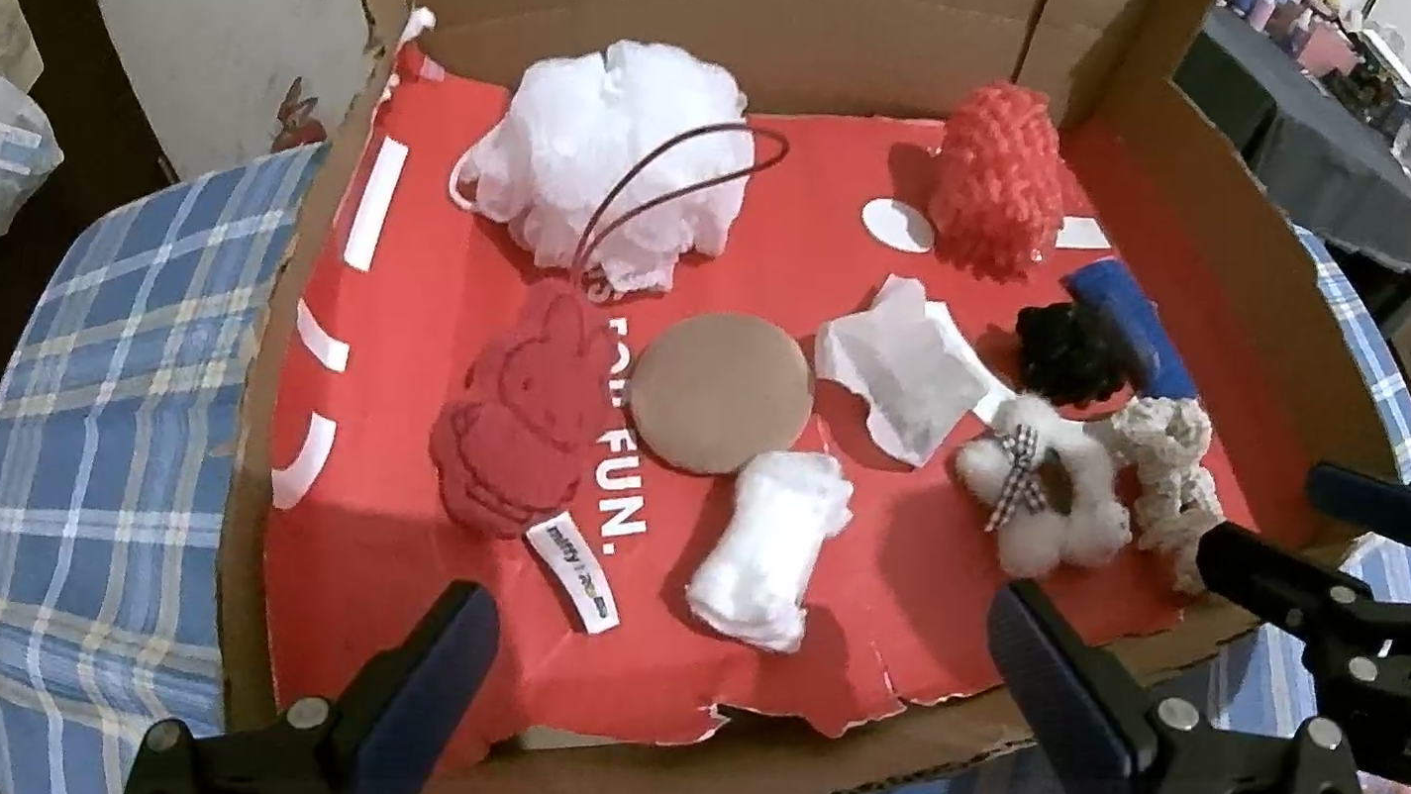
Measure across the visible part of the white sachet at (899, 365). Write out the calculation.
Real span ≈ 4.7 cm
Edge pixels: (859, 312), (950, 432)
Apparent span = √((950 - 859)² + (432 - 312)²) = 151 px
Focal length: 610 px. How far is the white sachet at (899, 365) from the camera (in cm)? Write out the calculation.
Depth = focal length × real span / apparent span = 610 × 4.7 / 151 = 19.0 cm
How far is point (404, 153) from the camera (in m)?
0.18
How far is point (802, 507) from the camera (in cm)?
15.1
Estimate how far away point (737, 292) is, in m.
0.21
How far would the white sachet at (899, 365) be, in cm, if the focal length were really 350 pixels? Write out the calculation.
Depth = focal length × real span / apparent span = 350 × 4.7 / 151 = 10.9 cm
